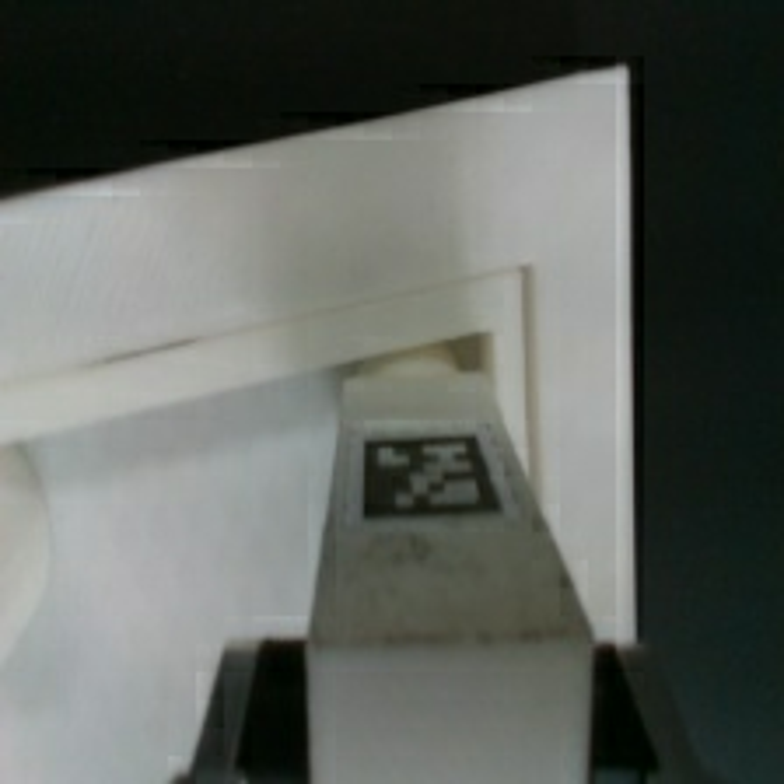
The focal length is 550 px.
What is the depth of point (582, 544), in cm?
12.5
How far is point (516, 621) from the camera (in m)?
0.062
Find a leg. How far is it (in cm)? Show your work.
Location: (439, 561)
Edge pixels: (320, 565), (565, 565)
Size in the image = 565 - 320 = 245 px
Real size ≈ 3.0 cm
Depth = focal length * real size / size in the image = 550 * 3.0 / 245 = 6.7 cm
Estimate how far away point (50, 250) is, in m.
0.112
